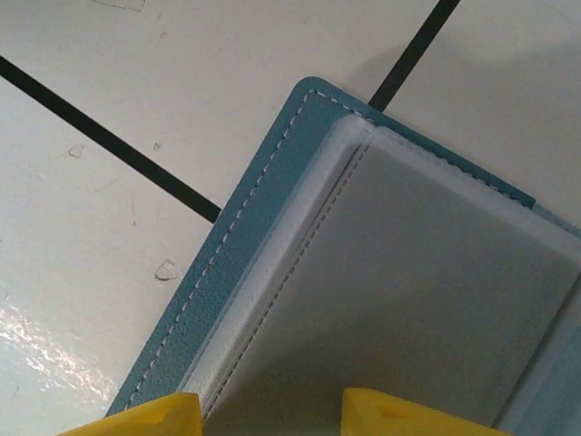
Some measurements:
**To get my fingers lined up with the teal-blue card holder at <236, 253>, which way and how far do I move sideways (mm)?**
Left by 7 millimeters.

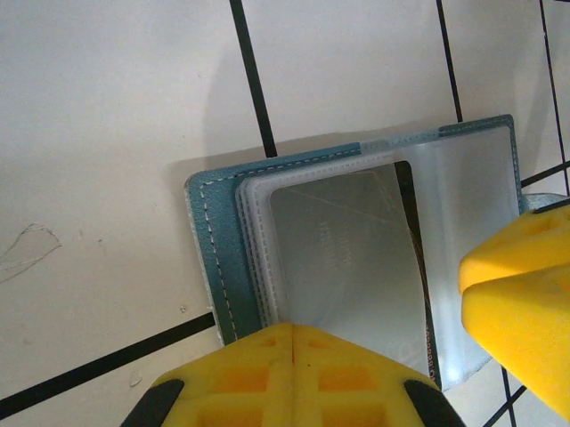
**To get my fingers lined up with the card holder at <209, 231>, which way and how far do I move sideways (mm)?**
Left by 20 millimeters.

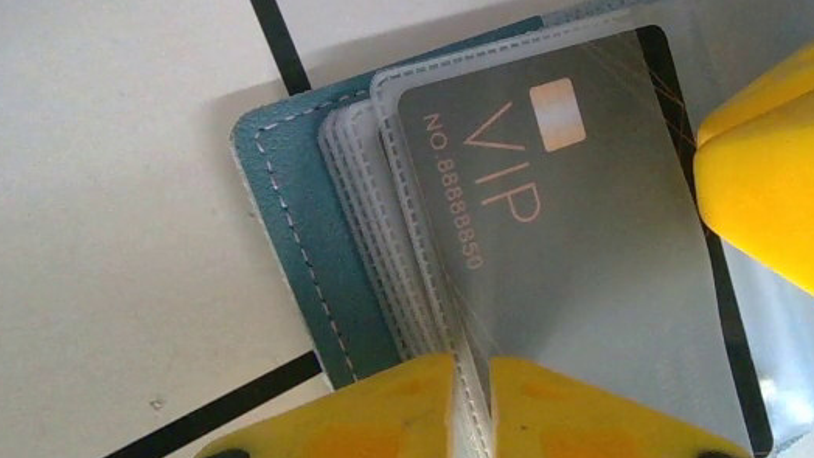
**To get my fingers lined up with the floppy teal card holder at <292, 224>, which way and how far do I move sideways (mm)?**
Left by 26 millimeters.

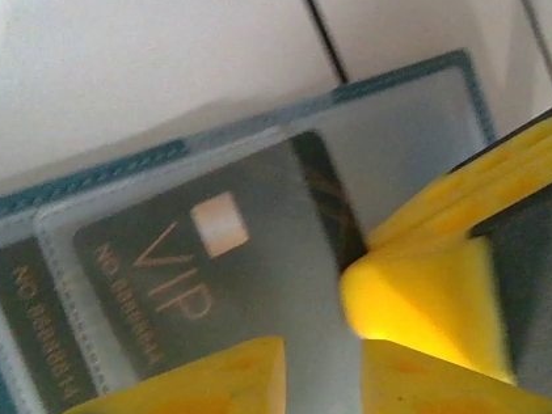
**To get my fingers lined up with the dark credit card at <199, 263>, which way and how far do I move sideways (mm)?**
Left by 25 millimeters.

